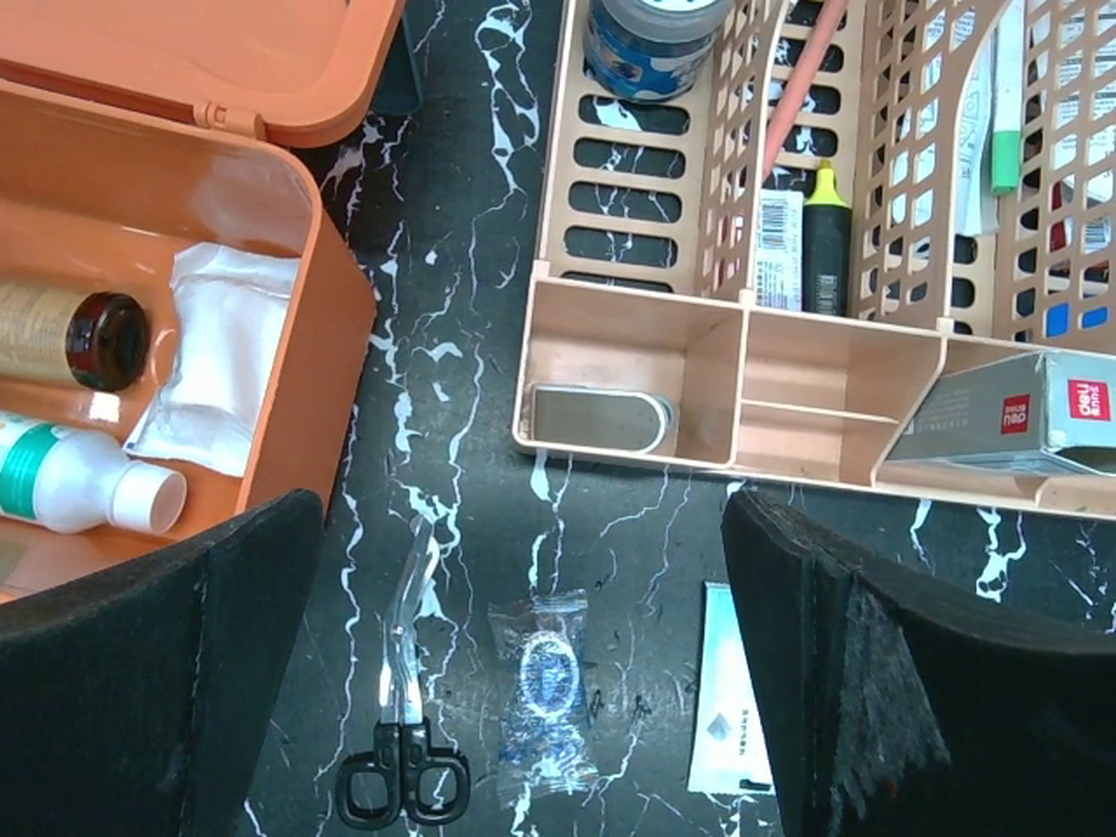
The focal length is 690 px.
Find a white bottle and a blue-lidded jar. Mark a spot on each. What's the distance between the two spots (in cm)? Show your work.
White bottle: at (67, 478), depth ≈ 27.9 cm
Blue-lidded jar: at (649, 47), depth ≈ 30.6 cm
Difference in the image plane ≈ 30.9 cm
Depth difference = 30.6 - 27.9 = 2.7 cm
Total distance = √(difference in the image plane² + depth difference²) = √(30.9² + 2.7²) = 31.0 cm
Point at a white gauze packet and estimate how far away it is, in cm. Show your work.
Pixel: (231, 292)
Edge pixels: (184, 459), (239, 252)
Apparent size = √((239 - 184)² + (459 - 252)²) = 214 px
Physical size ≈ 10.1 cm
Depth = focal length · physical size / apparent size = 690 · 10.1 / 214 = 32.6 cm
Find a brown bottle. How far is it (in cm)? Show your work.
Pixel: (63, 335)
Edge pixels: (66, 383), (77, 291)
Apparent size = √((77 - 66)² + (383 - 291)²) = 93 px
Physical size ≈ 3.9 cm
Depth = focal length · physical size / apparent size = 690 · 3.9 / 93 = 28.9 cm
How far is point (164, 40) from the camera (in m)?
0.253
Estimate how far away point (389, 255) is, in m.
0.343
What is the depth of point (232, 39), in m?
0.256
